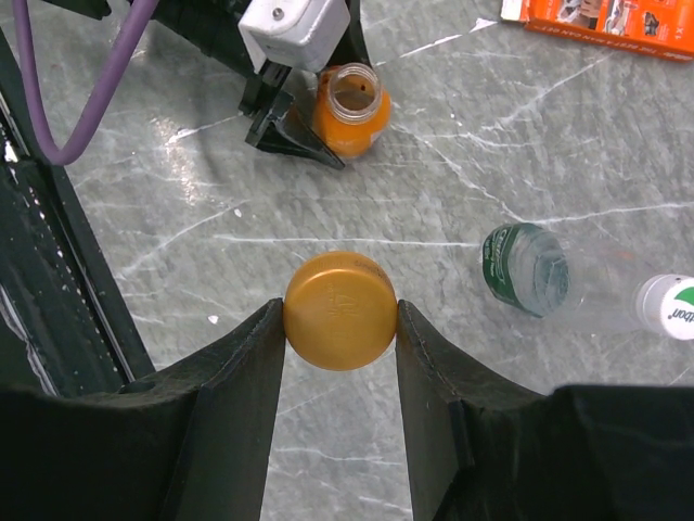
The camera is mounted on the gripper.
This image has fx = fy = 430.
[request] How far back from the lens is the surface at 135,89? No need to be exact.
[reply] 389 mm
[request] Is it more than 700 mm from the camera to the surface at 202,162? (Y/N)
[reply] N
[request] How far into the scene is the surface at 474,304, counting from the camera? No need to be exact.
[reply] 436 mm
[request] is the surface at 615,32 further away than 180 mm from cam
(Y/N)
[reply] Y
[request] what is distance of the surface at 419,187 to the camera
No need to be exact.
[reply] 419 mm
